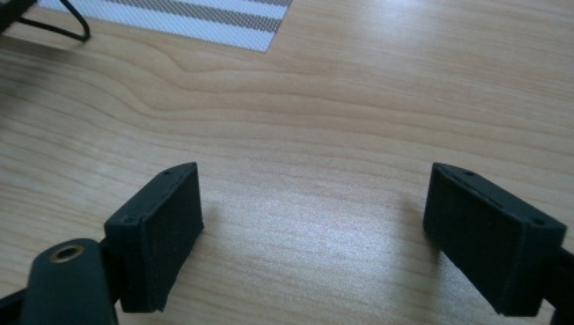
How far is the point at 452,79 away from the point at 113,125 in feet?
0.509

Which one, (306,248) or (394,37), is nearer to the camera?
(306,248)

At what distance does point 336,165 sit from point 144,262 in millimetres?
77

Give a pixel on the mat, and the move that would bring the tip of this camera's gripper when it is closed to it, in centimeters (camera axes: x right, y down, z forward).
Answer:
(190, 16), offset (-6.1, -8.5, 4.6)

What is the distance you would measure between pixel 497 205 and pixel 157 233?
0.076 metres

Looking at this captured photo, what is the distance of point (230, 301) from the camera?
0.095 m

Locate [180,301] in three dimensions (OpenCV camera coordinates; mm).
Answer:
(-34, 45, 95)

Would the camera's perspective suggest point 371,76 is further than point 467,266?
Yes

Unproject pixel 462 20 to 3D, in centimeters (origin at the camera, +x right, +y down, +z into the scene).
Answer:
(9.4, -7.5, 15.6)

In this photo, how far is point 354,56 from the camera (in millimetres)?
145

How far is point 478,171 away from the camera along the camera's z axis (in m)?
0.116

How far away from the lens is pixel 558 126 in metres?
0.125

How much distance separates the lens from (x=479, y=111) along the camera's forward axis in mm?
129

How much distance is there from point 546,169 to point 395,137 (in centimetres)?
5.9

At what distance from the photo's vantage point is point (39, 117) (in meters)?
0.130

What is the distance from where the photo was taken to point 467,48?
0.146m

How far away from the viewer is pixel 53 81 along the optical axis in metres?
0.139

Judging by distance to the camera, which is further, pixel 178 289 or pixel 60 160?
pixel 60 160
